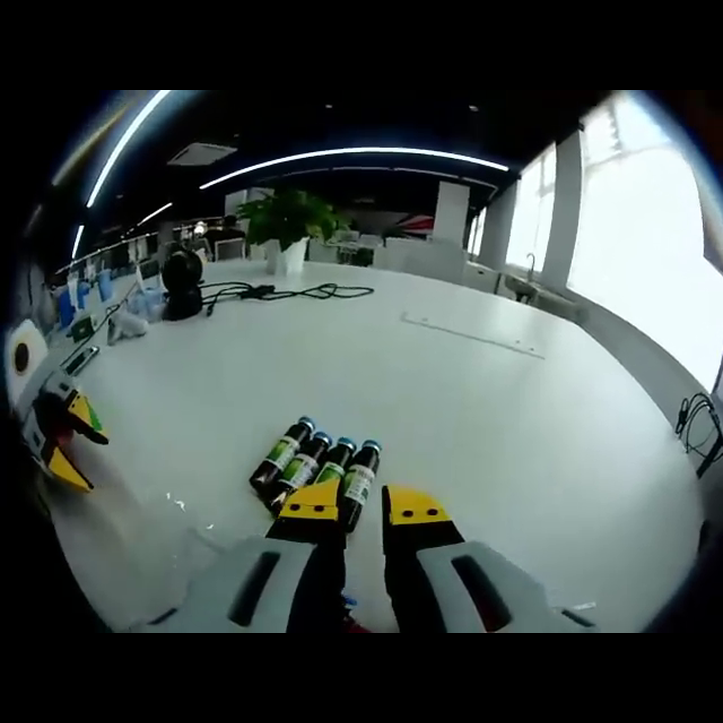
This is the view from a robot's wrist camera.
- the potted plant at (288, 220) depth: 23.7 inches
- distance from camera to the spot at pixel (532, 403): 9.8 inches
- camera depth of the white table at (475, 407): 9.2 inches
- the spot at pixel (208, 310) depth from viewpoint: 15.3 inches
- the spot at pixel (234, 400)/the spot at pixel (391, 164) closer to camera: the spot at pixel (234, 400)
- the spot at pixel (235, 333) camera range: 12.9 inches
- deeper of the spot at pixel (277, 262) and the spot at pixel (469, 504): the spot at pixel (277, 262)
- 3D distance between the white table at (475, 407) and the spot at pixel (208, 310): 19.3 inches
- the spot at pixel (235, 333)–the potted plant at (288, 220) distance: 19.2 inches
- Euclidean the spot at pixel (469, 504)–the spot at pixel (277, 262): 33.2 inches
